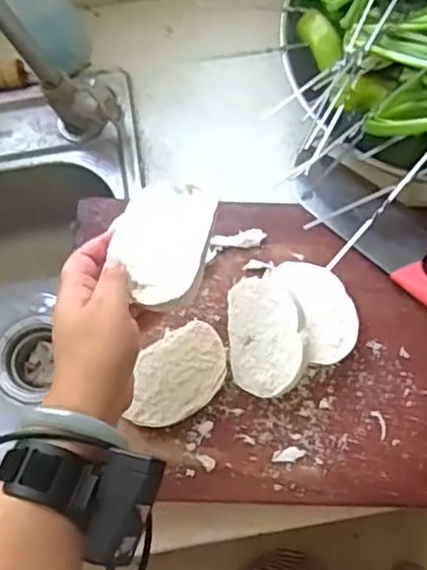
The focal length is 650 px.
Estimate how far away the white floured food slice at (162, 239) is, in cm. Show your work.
Opposite edges: (162, 183), (162, 311)
Real size ~ 9.7 cm
Size in pixels = 311 - 183 = 128 px
Distance = focal length * real size / size in pixels = 650 * 9.7 / 128 = 49.3 cm
